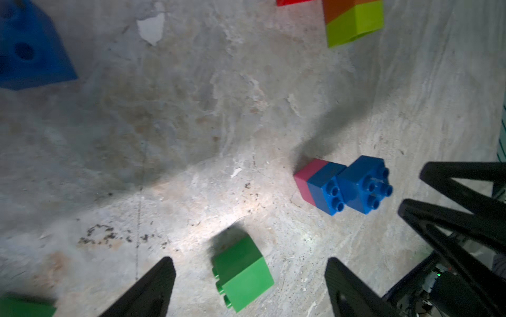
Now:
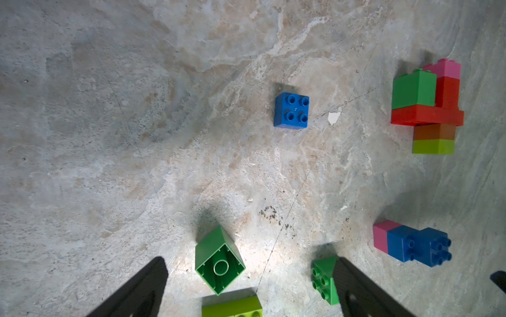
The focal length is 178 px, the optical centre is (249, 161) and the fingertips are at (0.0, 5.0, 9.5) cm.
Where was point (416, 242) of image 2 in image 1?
[343, 186]
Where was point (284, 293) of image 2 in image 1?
[186, 310]
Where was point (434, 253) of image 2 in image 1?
[368, 194]
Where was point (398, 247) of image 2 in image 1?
[322, 199]
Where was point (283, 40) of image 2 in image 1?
out of view
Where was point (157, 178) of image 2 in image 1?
out of view
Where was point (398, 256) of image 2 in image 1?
[325, 209]
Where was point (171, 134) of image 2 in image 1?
out of view
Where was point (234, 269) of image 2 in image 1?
out of view
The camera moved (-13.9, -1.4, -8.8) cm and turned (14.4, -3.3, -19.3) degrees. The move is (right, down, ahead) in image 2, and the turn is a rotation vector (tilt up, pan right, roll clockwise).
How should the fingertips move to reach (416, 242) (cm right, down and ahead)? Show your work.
In image 1: (343, 186)
Lens distortion: small
Corrected for the turn = (343, 186) rotated by (-14.4, 3.3, 19.3) degrees = (343, 272)
Parallax in x = 343 - 416 = -73 px
Pixels from centre = 343 - 249 = 94 px
Depth = (focal length · move right - pixels from centre · move ahead) / parallax = (178 · (-13.9) - 94 · (-8.8)) / (-73) = (-2474.2 - (-827.2)) / (-73) = -1647 / (-73) = 22.6 cm
Right of the camera ≈ 21.4 cm
Down from the camera ≈ 9.6 cm
Offset = (right, down, depth) - fingertips = (21.4, 9.6, 22.6) - (0.0, 5.0, 9.5) = (21.4, 4.6, 13.1) cm
Is that point where the fingertips would close? no
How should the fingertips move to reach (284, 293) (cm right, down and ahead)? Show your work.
In image 1: (186, 310)
Lens distortion: small
Corrected for the turn = (186, 310) rotated by (-14.4, 3.3, 19.3) degrees = (117, 361)
Parallax in x = 117 - 284 = -167 px
Pixels from centre = 117 - 249 = -132 px
Depth = (focal length · move right - pixels from centre · move ahead) / parallax = (178 · (-13.9) - (-132) · (-8.8)) / (-167) = (-2474.2 - 1161.6) / (-167) = -3635.8 / (-167) = 21.8 cm
Right of the camera ≈ 4.3 cm
Down from the camera ≈ 15.2 cm
Offset = (right, down, depth) - fingertips = (4.3, 15.2, 21.8) - (0.0, 5.0, 9.5) = (4.3, 10.2, 12.3) cm
Is that point where the fingertips would close? no
